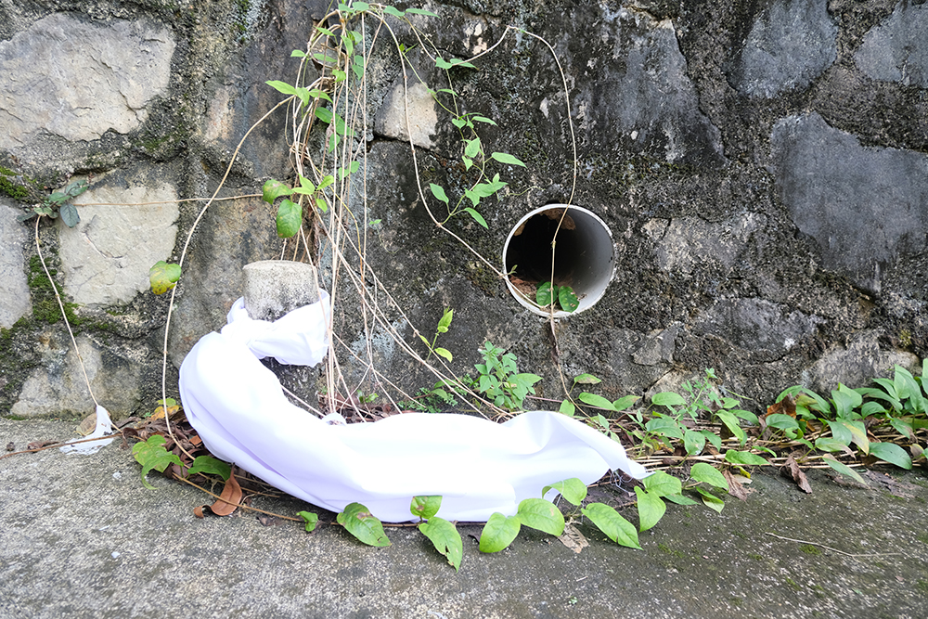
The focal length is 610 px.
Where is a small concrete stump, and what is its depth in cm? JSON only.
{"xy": [274, 304], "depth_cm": 49.7}
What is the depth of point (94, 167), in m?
0.53
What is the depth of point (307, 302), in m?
0.52
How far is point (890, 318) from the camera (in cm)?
62.6
